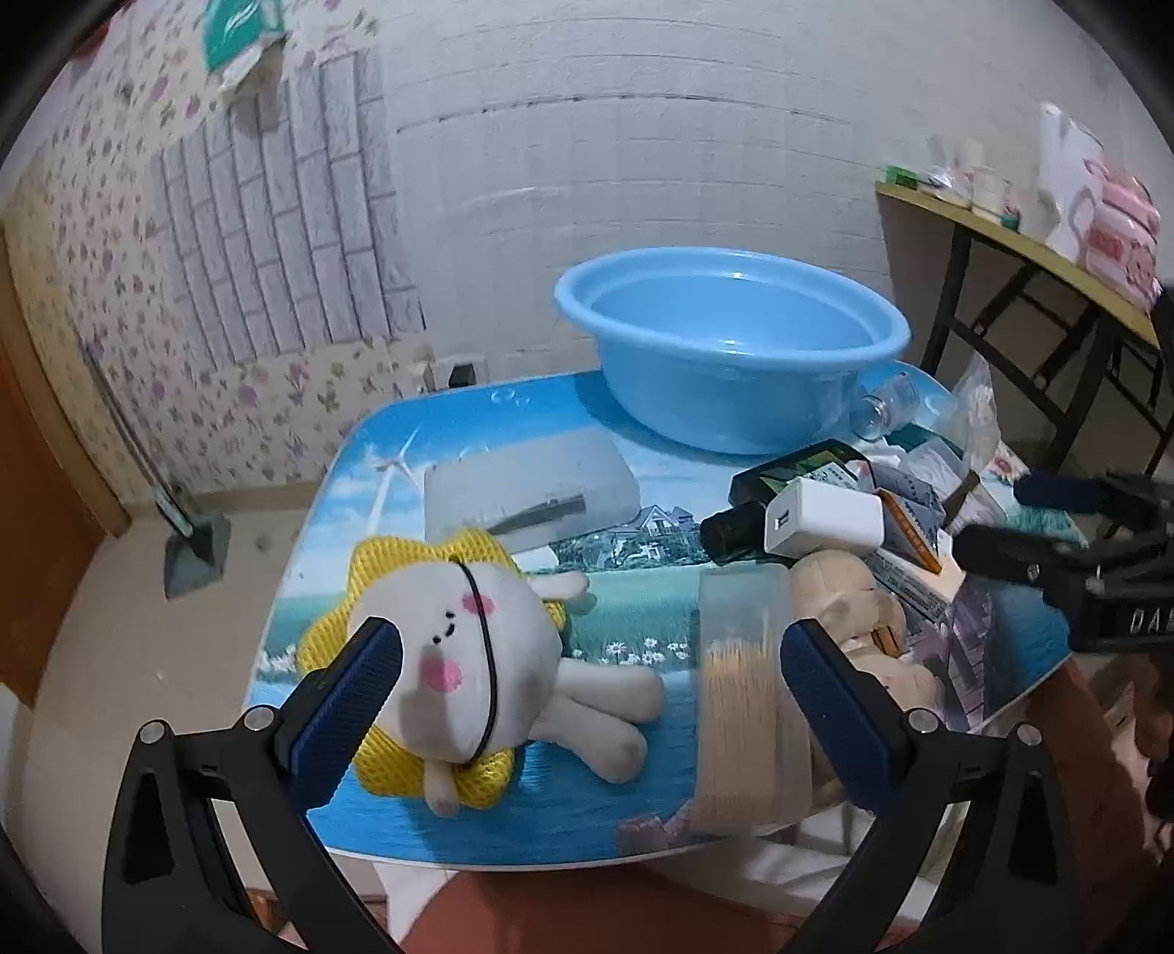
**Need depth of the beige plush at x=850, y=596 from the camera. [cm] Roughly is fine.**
15 cm

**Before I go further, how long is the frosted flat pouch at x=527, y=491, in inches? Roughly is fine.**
4 in

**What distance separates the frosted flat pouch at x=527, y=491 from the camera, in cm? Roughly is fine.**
23 cm

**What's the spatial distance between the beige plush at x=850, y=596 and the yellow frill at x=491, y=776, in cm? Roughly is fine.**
15 cm

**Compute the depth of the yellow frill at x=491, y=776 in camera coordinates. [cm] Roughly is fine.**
14 cm

